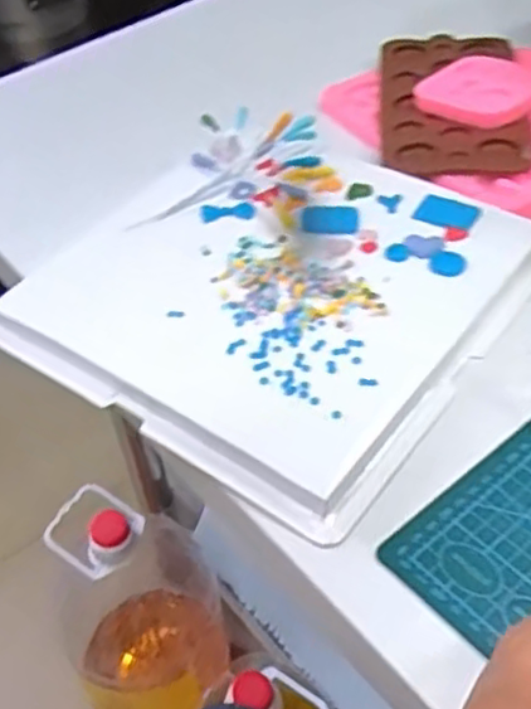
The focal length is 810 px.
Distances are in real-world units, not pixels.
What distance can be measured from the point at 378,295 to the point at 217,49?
51.1 cm

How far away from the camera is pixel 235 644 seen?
1.124m

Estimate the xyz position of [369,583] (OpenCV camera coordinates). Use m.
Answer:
(0.048, 0.106, 0.381)

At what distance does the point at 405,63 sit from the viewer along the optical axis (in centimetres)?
69.2

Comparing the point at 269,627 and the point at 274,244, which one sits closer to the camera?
the point at 274,244

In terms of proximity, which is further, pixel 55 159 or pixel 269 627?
pixel 269 627

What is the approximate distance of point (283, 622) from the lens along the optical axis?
0.999 metres

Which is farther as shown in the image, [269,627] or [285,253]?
[269,627]

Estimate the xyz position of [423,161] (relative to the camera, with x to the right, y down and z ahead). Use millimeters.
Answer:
(111, -136, 579)

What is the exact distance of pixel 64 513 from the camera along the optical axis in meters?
0.901

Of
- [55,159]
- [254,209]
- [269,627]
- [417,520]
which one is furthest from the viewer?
[269,627]

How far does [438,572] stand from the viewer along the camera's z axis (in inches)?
14.92

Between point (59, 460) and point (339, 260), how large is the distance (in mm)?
1139

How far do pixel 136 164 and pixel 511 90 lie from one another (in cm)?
42.7

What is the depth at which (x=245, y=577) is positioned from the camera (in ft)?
3.354

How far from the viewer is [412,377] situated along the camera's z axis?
444 millimetres

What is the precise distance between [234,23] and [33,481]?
969 millimetres

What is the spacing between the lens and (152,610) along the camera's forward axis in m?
1.174

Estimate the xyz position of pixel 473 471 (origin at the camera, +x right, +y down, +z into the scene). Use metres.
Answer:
(0.105, 0.059, 0.417)

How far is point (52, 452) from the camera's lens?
1529 mm

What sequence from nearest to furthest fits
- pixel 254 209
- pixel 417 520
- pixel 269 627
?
1. pixel 417 520
2. pixel 254 209
3. pixel 269 627

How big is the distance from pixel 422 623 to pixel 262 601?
2.229ft

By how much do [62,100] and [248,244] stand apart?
0.401m
